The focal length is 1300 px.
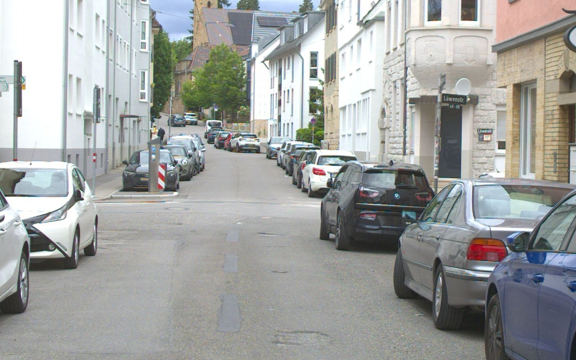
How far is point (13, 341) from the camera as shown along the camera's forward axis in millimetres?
10793

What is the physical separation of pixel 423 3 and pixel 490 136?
4.59 metres

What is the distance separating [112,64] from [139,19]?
526 inches

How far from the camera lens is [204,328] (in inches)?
459

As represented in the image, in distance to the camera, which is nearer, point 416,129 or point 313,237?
point 313,237

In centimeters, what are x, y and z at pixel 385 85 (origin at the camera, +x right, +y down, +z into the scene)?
(420, -405, 5582)

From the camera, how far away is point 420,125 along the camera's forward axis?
146 ft

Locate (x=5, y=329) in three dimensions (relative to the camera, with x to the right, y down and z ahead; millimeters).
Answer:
(-2527, 1331, 11572)

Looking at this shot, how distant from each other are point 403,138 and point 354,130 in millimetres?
22233

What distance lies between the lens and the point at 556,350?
760 centimetres

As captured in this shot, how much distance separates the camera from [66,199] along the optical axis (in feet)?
58.2

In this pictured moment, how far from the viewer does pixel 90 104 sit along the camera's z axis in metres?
46.3

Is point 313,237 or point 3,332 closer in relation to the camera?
point 3,332

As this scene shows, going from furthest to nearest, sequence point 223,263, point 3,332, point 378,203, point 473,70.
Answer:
point 473,70
point 378,203
point 223,263
point 3,332

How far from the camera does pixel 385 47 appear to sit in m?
56.2

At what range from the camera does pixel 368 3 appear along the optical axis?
63.2 m

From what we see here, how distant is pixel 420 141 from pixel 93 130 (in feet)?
38.4

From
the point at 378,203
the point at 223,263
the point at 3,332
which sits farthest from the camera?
the point at 378,203

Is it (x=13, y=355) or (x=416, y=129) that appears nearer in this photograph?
(x=13, y=355)

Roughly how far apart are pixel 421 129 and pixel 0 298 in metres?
34.5

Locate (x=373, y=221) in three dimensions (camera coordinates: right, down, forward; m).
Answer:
(1.44, 0.69, 21.92)

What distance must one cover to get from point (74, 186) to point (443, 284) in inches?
329

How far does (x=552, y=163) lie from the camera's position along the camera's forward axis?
24.2 m
